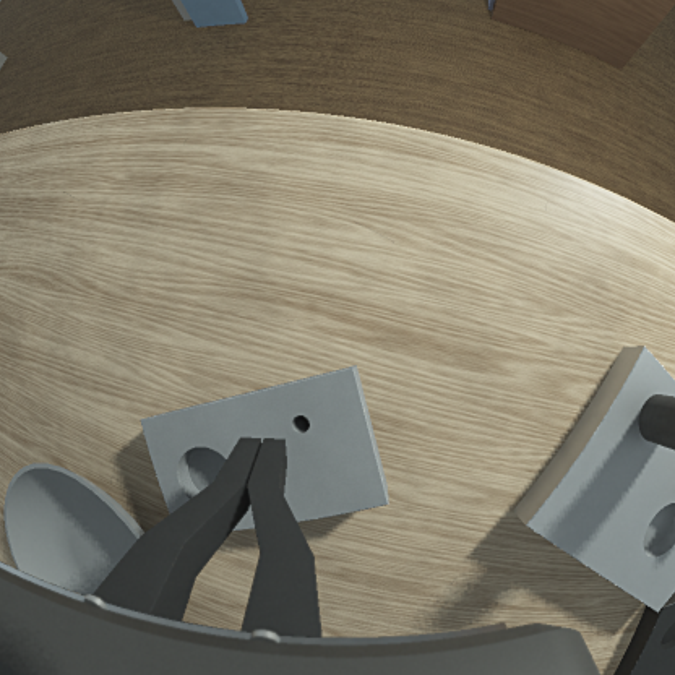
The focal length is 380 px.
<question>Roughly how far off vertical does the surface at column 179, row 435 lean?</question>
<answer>approx. 90 degrees</answer>
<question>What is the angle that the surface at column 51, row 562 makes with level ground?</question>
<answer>approx. 36 degrees</answer>
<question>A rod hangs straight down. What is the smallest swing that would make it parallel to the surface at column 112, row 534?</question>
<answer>approx. 90 degrees</answer>
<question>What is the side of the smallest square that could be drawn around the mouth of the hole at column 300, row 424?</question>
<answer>approx. 8 millimetres</answer>
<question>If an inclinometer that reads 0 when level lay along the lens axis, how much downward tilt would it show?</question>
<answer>approx. 84 degrees</answer>
